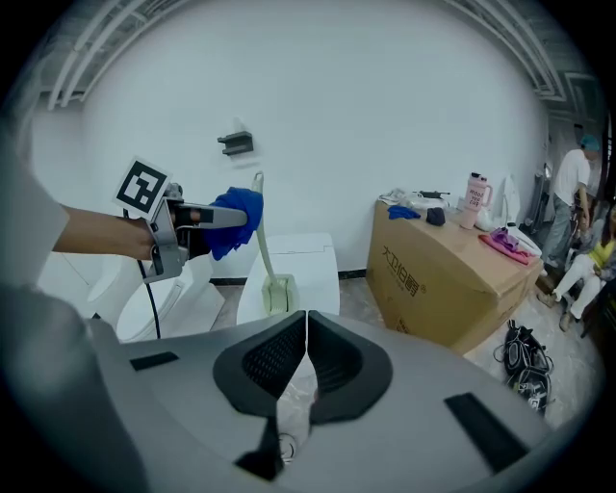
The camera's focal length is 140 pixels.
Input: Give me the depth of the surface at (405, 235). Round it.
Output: about 57 cm
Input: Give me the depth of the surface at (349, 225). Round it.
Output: about 91 cm
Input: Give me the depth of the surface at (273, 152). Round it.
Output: about 68 cm
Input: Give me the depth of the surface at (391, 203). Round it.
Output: about 72 cm
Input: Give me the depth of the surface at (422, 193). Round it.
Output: about 71 cm
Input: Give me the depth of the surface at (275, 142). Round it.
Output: about 65 cm
